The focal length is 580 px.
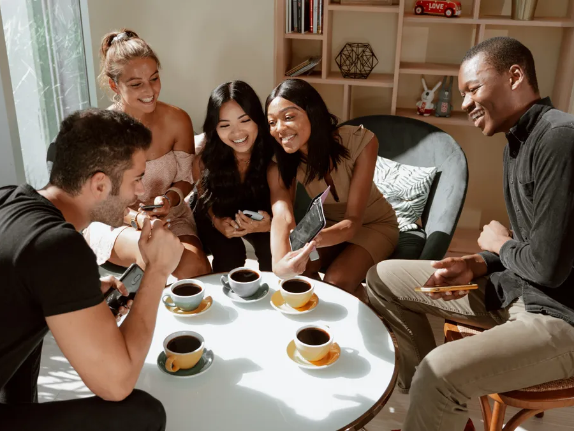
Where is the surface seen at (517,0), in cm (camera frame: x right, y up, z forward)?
(111, 104, 288)

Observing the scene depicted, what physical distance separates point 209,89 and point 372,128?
103 centimetres

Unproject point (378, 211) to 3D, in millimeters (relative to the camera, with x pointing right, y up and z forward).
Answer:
(381, 19, 2461)

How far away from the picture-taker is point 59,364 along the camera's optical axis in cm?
236

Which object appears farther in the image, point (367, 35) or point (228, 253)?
point (367, 35)

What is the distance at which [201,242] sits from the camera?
8.32ft

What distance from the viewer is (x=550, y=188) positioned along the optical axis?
1494 millimetres

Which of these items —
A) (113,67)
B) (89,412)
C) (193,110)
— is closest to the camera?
(89,412)

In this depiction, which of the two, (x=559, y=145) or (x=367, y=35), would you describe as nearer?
(x=559, y=145)

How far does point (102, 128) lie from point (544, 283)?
3.93 ft

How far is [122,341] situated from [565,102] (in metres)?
2.56

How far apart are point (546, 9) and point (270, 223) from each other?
1.87 meters

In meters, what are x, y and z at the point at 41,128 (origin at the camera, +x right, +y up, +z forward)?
(-1.28, 0.46, 2.97)

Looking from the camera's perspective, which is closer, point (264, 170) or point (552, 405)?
point (552, 405)

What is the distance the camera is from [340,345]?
61.7 inches

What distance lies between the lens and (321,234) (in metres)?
2.17

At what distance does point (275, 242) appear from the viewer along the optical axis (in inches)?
85.7

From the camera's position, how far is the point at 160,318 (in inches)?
66.5

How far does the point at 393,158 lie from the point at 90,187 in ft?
5.98

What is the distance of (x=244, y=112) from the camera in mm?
2283

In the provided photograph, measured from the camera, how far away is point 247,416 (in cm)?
130

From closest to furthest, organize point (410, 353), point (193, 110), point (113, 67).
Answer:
point (410, 353) → point (113, 67) → point (193, 110)

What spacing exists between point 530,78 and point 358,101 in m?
1.75
